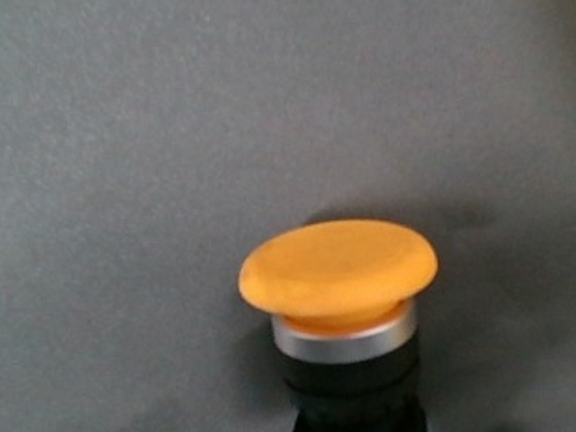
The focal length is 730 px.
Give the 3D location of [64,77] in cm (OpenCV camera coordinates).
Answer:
(-4.7, -3.0, 16.0)

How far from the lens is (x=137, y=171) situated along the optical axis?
164 mm

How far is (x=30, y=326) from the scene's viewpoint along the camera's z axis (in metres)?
0.181

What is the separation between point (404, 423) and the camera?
0.146 meters

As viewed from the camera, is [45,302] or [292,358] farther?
[45,302]

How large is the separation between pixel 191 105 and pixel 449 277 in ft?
0.221

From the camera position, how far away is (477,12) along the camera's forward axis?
0.460ft

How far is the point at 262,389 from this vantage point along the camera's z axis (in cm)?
17.6

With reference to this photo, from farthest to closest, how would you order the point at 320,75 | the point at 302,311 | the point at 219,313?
the point at 219,313 → the point at 320,75 → the point at 302,311

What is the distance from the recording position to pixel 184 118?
0.519ft

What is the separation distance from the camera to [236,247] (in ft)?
0.543

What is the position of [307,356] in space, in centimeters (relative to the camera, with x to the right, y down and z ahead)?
(0.4, 2.6, 13.5)

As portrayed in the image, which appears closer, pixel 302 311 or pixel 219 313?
pixel 302 311

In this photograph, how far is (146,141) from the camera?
6.35 inches

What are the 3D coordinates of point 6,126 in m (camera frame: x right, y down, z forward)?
(-0.061, -0.020, 0.166)

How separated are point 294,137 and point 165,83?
2.9cm

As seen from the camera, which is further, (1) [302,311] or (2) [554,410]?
(2) [554,410]

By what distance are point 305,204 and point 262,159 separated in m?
0.013

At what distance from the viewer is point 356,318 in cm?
13.4

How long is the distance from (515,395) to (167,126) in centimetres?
10.0

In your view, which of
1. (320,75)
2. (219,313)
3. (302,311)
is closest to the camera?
(302,311)
